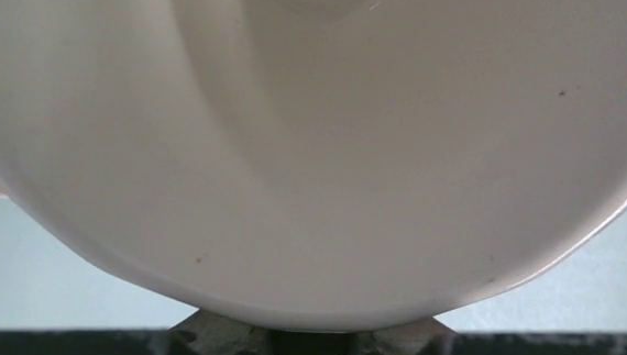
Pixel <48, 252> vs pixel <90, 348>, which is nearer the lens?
pixel <90, 348>
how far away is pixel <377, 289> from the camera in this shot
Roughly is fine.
~9 cm
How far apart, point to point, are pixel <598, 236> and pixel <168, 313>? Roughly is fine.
~23 cm
